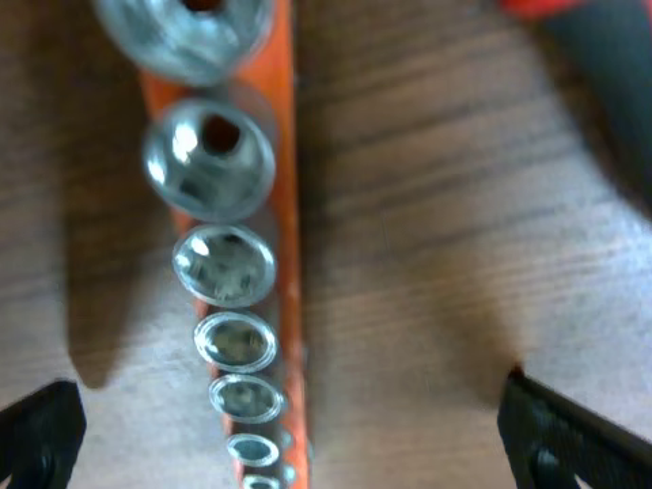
Question: For the spot at pixel x=216, y=446 and the spot at pixel x=355, y=64, which is farther from the camera? Use a full sentence.
Answer: Between the spot at pixel x=355, y=64 and the spot at pixel x=216, y=446, the one that lies farther from the camera is the spot at pixel x=216, y=446.

Question: For the spot at pixel x=340, y=169 and the spot at pixel x=372, y=428, which is farther from the camera? Use a full sentence.
Answer: Between the spot at pixel x=372, y=428 and the spot at pixel x=340, y=169, the one that lies farther from the camera is the spot at pixel x=372, y=428.

Question: For the spot at pixel x=462, y=125 and the spot at pixel x=386, y=371, which is farther from the camera? Use a full sentence.
Answer: Between the spot at pixel x=386, y=371 and the spot at pixel x=462, y=125, the one that lies farther from the camera is the spot at pixel x=386, y=371.

Question: Say the depth of the spot at pixel x=486, y=265. Report lengths in millimetres. Tell me briefly.
Answer: The depth of the spot at pixel x=486, y=265 is 82 mm.

